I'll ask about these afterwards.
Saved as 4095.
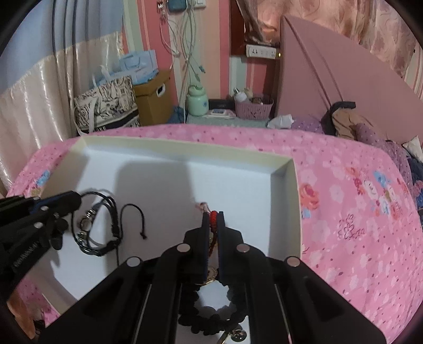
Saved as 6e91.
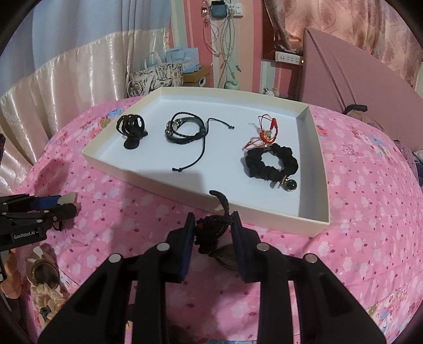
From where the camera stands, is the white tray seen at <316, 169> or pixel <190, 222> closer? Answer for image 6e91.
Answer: Pixel <190, 222>.
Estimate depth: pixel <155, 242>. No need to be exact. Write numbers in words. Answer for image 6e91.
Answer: One hundred forty-two millimetres.
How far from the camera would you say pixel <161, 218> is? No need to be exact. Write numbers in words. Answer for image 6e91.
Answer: One hundred fifty-nine millimetres.
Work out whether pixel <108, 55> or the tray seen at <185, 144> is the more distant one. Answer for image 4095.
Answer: Pixel <108, 55>.
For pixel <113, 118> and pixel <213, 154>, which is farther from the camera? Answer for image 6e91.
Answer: Pixel <113, 118>.
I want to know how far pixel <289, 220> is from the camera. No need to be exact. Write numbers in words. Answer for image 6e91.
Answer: One hundred twenty-three millimetres.
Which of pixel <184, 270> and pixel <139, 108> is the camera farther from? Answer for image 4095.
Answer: Pixel <139, 108>.
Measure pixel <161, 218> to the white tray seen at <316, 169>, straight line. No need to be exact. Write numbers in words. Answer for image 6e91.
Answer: One hundred eighty-five millimetres.
